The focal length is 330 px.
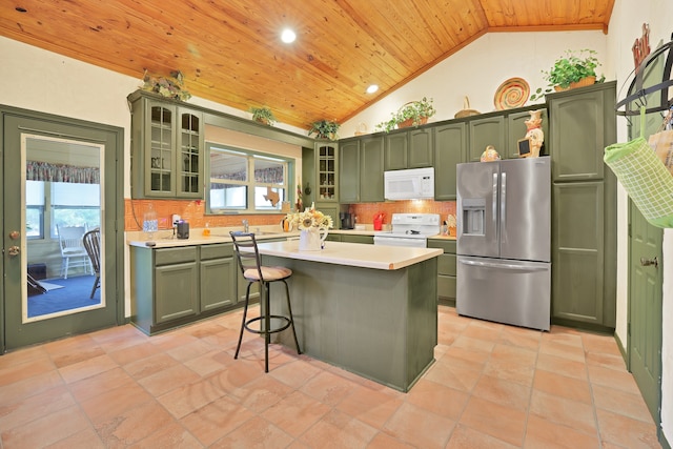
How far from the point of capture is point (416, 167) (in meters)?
4.80

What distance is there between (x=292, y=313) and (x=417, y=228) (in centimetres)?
261

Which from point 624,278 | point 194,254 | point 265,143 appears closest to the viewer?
point 624,278

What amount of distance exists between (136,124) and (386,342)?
11.1 ft

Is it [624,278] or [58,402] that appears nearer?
[58,402]

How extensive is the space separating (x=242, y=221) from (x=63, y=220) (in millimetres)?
2072

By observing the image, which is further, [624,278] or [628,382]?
[624,278]

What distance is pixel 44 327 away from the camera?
10.2 ft

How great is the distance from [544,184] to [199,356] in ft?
12.0

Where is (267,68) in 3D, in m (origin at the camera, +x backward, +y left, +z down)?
(-4.12, 0.87, -1.96)

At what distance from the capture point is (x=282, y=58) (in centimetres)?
402

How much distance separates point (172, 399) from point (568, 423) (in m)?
2.46

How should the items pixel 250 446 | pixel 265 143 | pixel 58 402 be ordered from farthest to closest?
pixel 265 143 → pixel 58 402 → pixel 250 446

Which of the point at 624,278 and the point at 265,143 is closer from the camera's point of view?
the point at 624,278

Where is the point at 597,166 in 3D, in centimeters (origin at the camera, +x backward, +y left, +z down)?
(-322, -258, -57)

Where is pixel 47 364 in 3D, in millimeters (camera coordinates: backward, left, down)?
(-2672, 2362, 1144)

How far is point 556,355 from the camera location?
2.81 m

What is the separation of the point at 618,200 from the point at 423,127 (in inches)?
97.0

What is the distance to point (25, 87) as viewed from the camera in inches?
115

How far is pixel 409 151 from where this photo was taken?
4887 mm

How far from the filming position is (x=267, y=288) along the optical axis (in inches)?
106

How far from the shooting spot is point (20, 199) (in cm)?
295

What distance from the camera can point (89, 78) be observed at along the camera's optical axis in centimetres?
330
